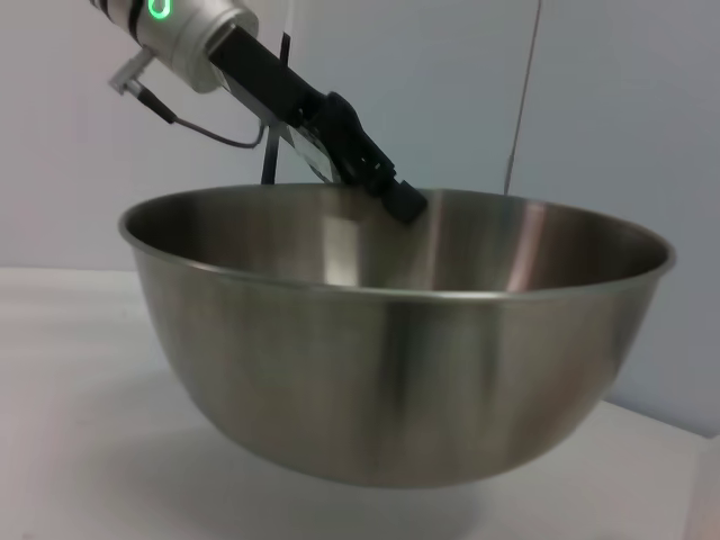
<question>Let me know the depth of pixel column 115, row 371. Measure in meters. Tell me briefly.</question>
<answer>In camera coordinates, pixel column 115, row 371 has a depth of 0.451 m.</answer>
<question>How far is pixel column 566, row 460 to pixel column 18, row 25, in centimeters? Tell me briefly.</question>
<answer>As the crow flies, pixel column 566, row 460 to pixel column 18, row 25 is 67.0 cm.</answer>
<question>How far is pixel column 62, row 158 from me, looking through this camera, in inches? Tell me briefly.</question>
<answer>From where the picture was taken, pixel column 62, row 158 is about 30.2 in away.</answer>
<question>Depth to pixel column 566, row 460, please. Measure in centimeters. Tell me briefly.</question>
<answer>Pixel column 566, row 460 appears at a camera distance of 43.1 cm.</answer>
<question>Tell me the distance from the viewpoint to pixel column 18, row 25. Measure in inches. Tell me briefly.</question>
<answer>The distance from the camera to pixel column 18, row 25 is 27.8 in.</answer>
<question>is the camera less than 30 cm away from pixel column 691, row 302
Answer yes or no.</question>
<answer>no</answer>
